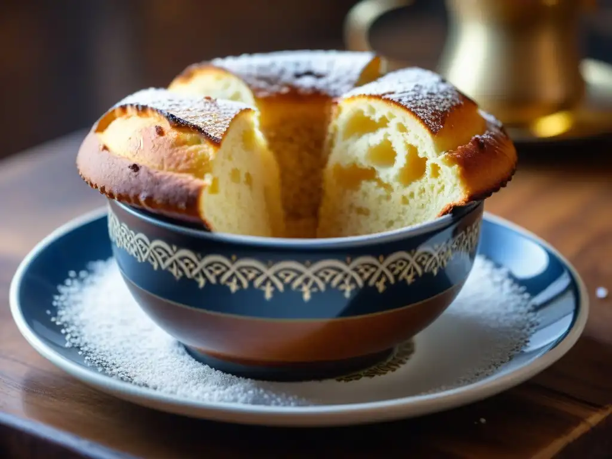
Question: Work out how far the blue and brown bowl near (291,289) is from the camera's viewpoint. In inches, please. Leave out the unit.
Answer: 14.4

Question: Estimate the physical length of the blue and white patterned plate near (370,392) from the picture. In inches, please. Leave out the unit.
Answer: 7.0

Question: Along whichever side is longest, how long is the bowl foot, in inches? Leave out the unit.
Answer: 2.5

